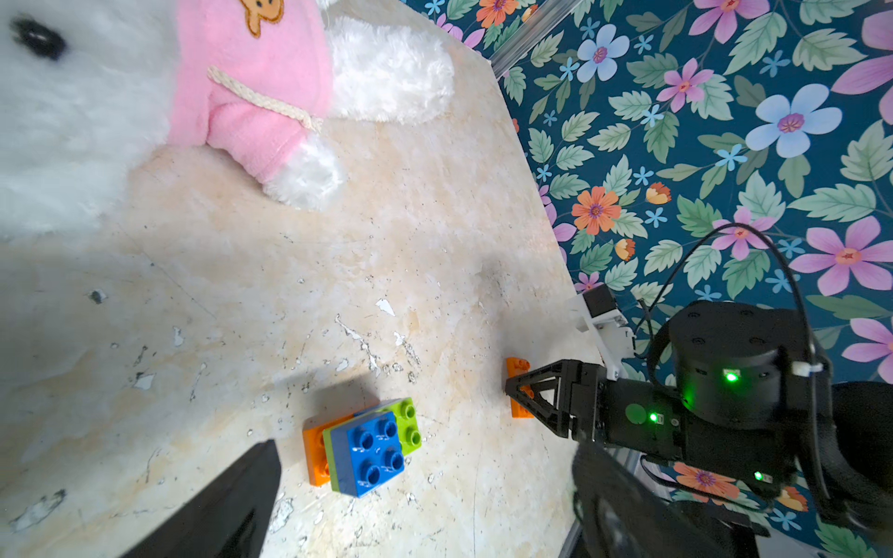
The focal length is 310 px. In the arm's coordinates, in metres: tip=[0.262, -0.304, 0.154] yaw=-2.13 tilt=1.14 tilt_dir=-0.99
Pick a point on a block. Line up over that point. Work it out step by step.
Block: at (364, 450)
Where the gripper would land: (271, 461)
Gap right in the picture: about 0.025 m
Gap up in the picture: about 0.005 m
Picture right, in the arm's axes = (cos(yaw), sin(yaw)) = (cos(-2.13), sin(-2.13)) = (-0.531, -0.848)
Picture up, in the arm's axes = (-sin(yaw), cos(yaw)) = (0.848, -0.531)
Move = gap right * picture right + gap up * picture up = 0.025 * (-0.531, -0.848) + 0.005 * (0.848, -0.531) = (-0.009, -0.024) m
New position = tip + move = (0.262, -0.304) + (-0.009, -0.024) = (0.253, -0.328) m
Distance to move = sqrt((-0.009)^2 + (-0.024)^2) = 0.026 m
Lined up before the move (within 0.02 m)? 0.026 >= 0.02, so no
